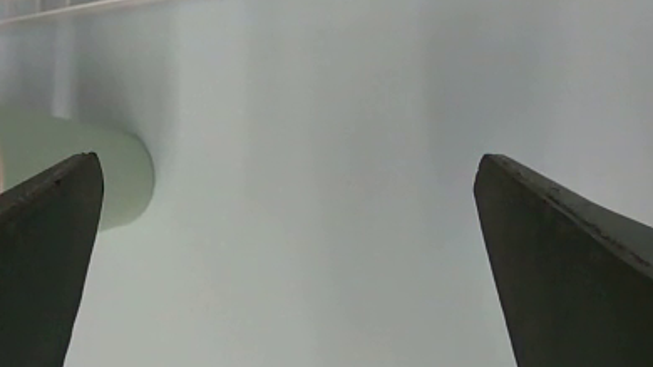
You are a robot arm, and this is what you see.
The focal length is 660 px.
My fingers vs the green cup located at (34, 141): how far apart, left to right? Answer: About 122 mm left.
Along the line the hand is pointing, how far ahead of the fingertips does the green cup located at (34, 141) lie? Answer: The green cup located at (34, 141) is 98 mm ahead.
